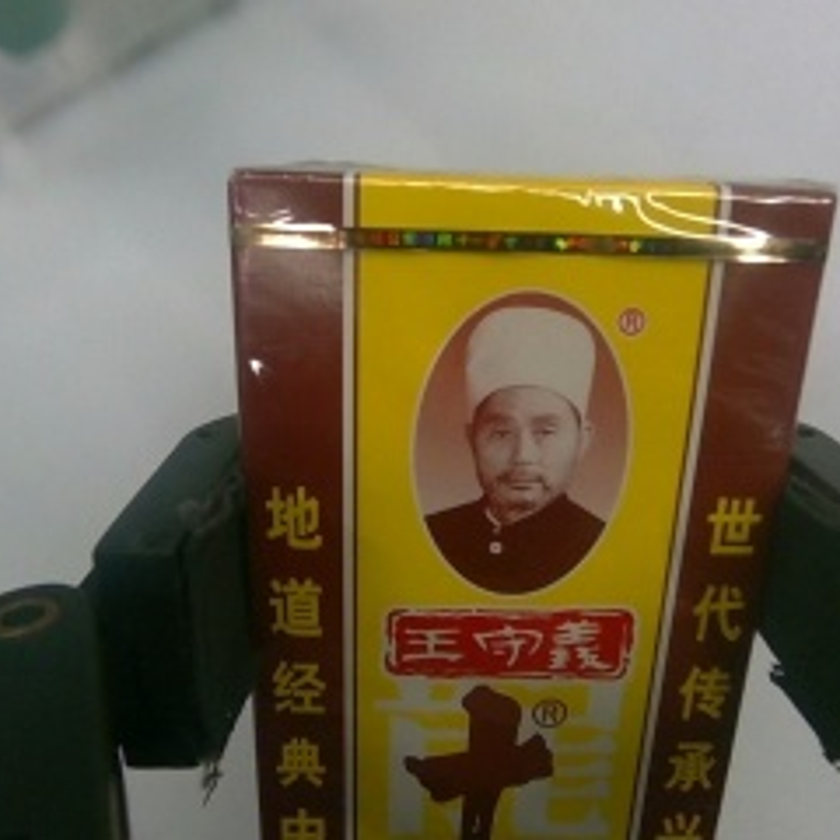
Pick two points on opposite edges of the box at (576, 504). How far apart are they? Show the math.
Actual size ≈ 5.6 cm
Edges: (250, 504), (771, 504)
Apparent size = 771 - 250 = 521 px
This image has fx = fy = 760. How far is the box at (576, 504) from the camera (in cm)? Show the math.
Depth = focal length * actual size / apparent size = 760 * 5.6 / 521 = 8.2 cm
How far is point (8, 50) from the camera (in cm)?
16.8
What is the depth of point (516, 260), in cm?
7.4
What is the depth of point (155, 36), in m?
0.196
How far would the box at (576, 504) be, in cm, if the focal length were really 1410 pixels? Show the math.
Depth = focal length * actual size / apparent size = 1410 * 5.6 / 521 = 15.2 cm
